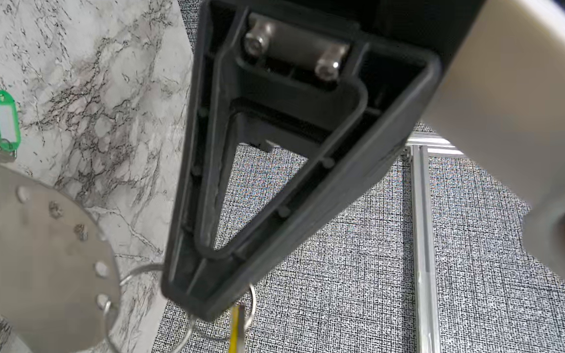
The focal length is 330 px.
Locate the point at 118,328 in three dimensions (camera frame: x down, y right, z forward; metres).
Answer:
(0.211, -0.245, 0.442)

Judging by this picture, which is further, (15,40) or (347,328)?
(347,328)

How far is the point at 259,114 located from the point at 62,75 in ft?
1.053

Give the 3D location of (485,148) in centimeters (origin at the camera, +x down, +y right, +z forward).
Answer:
(-0.7, 6.3, 11.5)

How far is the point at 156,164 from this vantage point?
529 millimetres

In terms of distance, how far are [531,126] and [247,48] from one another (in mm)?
80

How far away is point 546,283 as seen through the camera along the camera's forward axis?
2.114ft

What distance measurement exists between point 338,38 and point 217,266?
0.062 metres

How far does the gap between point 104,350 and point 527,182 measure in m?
0.496

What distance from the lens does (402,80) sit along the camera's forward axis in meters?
0.091

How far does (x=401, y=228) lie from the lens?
2.357 ft

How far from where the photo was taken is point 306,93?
0.314 feet

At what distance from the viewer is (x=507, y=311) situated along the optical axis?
615 millimetres

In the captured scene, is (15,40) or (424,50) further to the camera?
(15,40)

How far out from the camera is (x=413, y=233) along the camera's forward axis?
69.2 cm

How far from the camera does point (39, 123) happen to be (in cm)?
30.2

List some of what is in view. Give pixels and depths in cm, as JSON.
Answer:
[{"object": "green plastic tag", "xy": [4, 123], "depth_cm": 26.4}]

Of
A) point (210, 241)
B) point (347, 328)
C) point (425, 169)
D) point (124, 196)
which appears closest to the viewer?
point (210, 241)
